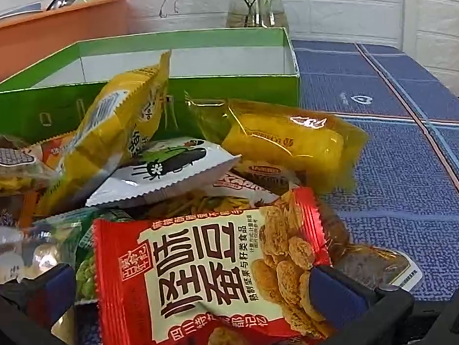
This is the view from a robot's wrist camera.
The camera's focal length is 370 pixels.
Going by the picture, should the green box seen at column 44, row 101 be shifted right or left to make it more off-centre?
left
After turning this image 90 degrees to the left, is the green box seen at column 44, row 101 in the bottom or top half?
bottom
